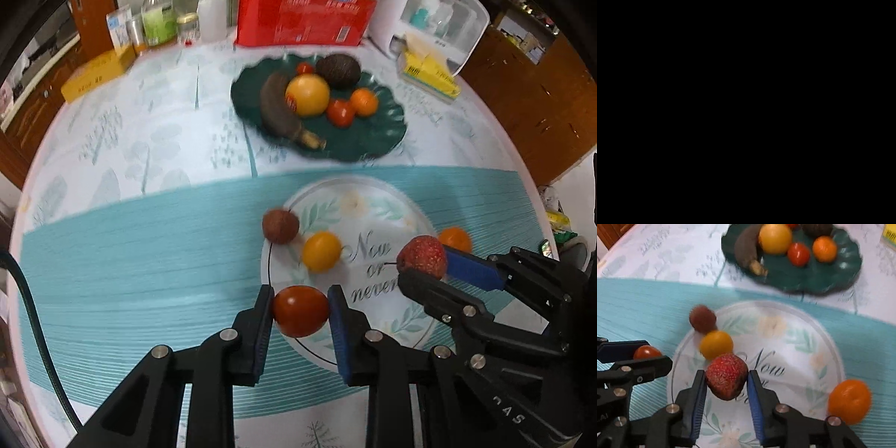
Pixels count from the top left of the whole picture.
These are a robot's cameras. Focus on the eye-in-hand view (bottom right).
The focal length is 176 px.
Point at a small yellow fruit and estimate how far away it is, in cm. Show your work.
Location: (716, 344)
Edge pixels: (699, 350), (731, 338)
Span in the image = √((731 − 699)² + (350 − 338)²) = 34 px
Real span ≈ 3.7 cm
Distance = focal length × real span ÷ span in the image = 176 × 3.7 ÷ 34 = 19.2 cm
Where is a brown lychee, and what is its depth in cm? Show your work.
Location: (703, 318)
Edge pixels: (690, 324), (714, 314)
Span in the image = √((714 − 690)² + (324 − 314)²) = 26 px
Real span ≈ 3.1 cm
Distance = focal length × real span ÷ span in the image = 176 × 3.1 ÷ 26 = 21.0 cm
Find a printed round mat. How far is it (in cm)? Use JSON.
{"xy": [798, 338], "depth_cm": 19.2}
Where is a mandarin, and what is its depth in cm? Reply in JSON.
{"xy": [849, 401], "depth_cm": 11.7}
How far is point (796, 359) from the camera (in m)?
0.181
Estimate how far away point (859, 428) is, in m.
0.125
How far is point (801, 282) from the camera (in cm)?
21.6
